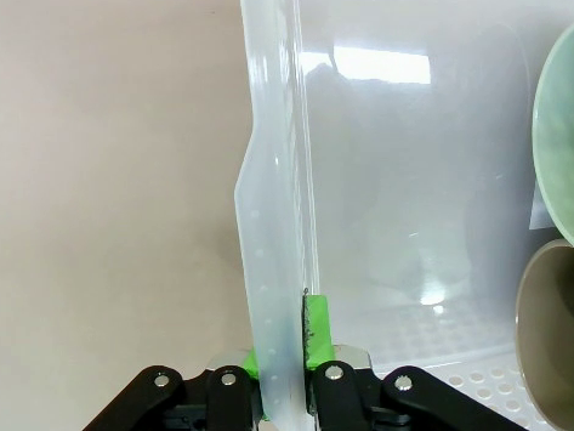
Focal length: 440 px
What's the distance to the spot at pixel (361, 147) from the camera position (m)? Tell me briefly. Approximately 0.195 metres.
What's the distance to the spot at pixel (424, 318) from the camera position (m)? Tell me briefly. Approximately 0.225 metres.
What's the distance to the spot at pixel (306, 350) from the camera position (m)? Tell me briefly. Approximately 0.119 metres.
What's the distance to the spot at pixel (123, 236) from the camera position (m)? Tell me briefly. Approximately 0.224 metres.
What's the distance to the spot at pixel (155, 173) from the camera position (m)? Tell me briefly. Approximately 0.210 metres.
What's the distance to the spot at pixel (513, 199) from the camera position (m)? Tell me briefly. Approximately 0.203 metres.
